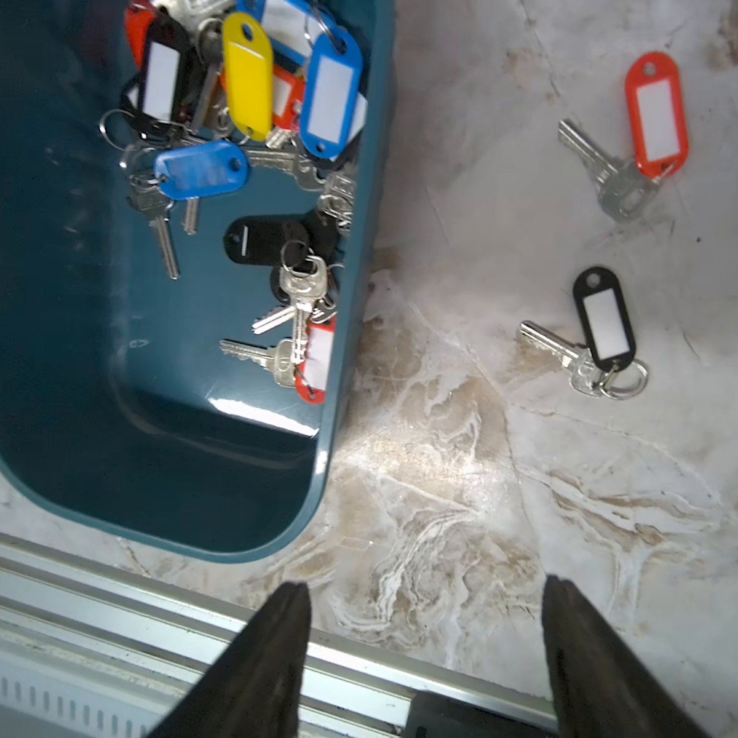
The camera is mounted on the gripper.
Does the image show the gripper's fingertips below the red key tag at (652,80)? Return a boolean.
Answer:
true
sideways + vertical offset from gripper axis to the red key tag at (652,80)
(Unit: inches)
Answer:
right 3.8 in and up 4.4 in
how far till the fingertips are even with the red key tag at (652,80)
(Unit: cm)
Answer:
roughly 15.2 cm
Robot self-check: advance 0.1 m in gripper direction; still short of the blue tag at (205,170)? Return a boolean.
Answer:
true
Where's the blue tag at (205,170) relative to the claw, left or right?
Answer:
left
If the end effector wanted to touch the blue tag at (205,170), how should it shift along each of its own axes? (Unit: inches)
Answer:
left 4.5 in, up 3.1 in and forward 6.4 in
